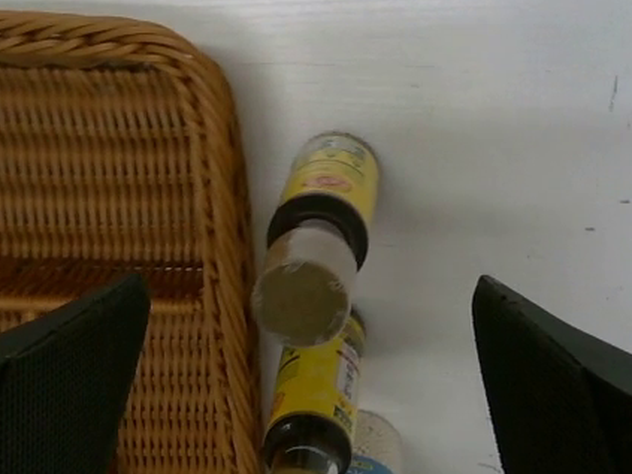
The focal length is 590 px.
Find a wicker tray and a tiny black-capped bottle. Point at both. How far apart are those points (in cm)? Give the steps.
Wicker tray: pixel (42, 154), depth ≈ 30.5 cm
Tiny black-capped bottle: pixel (308, 441), depth ≈ 22.4 cm
Offset across the image ≈ 18.6 cm
Depth offset = 30.5 − 22.4 = 8.1 cm
Total distance = √(offset across the image² + depth offset²) = √(18.6² + 8.1²) = 20.3 cm
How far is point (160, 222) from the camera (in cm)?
31.4
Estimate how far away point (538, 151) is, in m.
0.29
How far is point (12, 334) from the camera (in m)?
0.10
